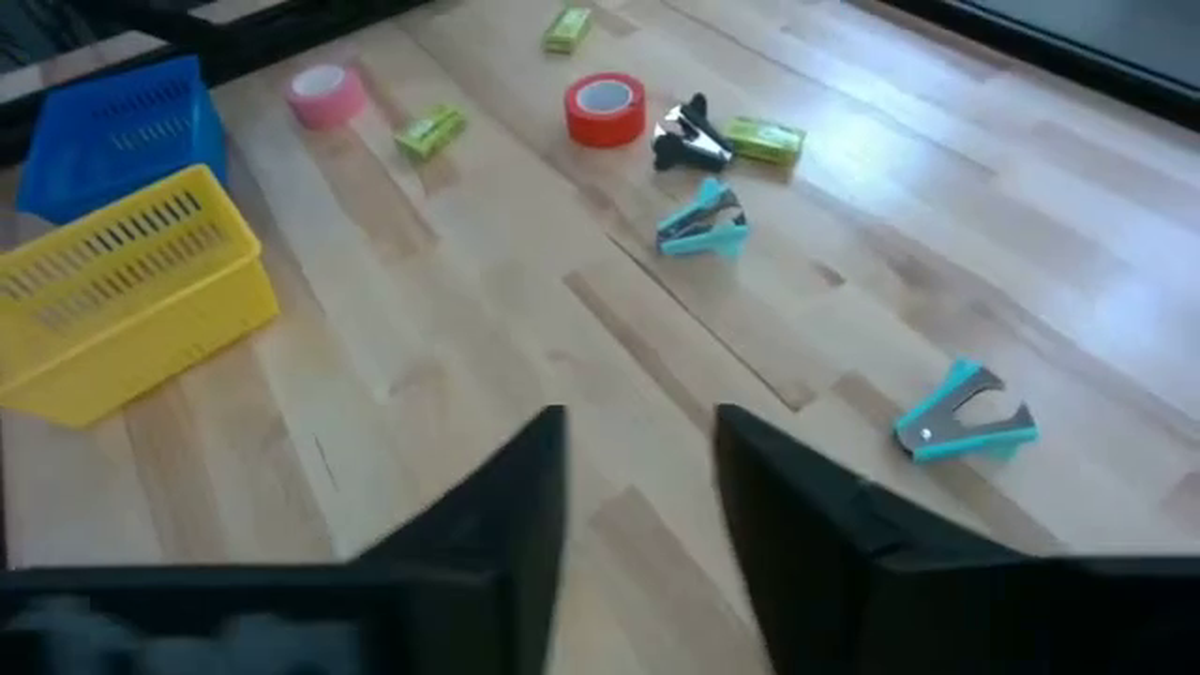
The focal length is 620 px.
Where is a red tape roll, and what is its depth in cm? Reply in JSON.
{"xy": [606, 96], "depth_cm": 46.3}
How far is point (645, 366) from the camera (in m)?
0.339
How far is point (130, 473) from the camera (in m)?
0.330
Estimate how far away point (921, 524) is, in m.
0.064
